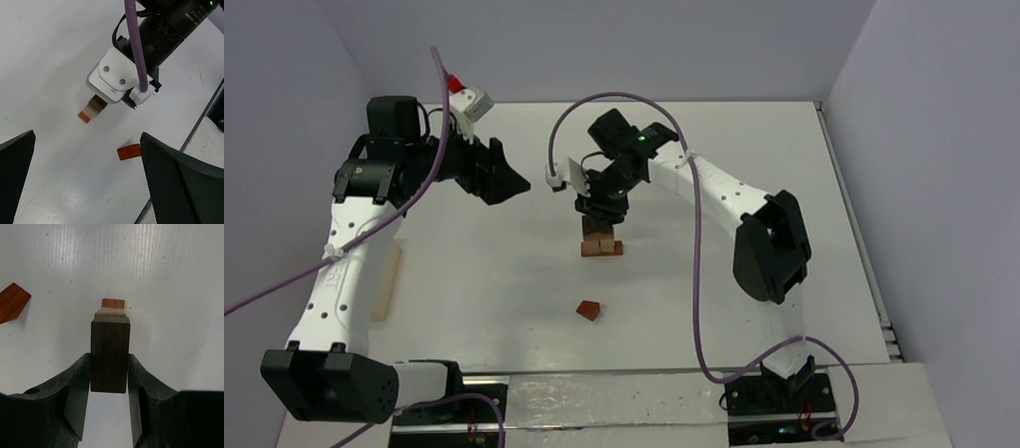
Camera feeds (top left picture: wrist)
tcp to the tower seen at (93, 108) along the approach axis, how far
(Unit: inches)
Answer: Roughly 6.4 in
